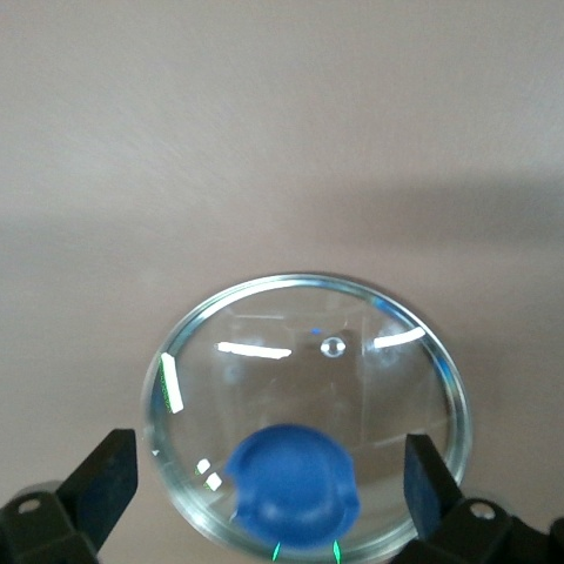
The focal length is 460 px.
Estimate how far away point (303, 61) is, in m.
0.207
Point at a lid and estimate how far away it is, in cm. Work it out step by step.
Position in the image: (287, 390)
Opposite edges: (147, 418), (469, 418)
Span in the image = 469 - 147 = 322 px
Real span ≈ 17.4 cm
Depth = focal length * real span / span in the image = 460 * 17.4 / 322 = 24.9 cm
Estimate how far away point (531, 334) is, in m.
0.225
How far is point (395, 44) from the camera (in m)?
0.202
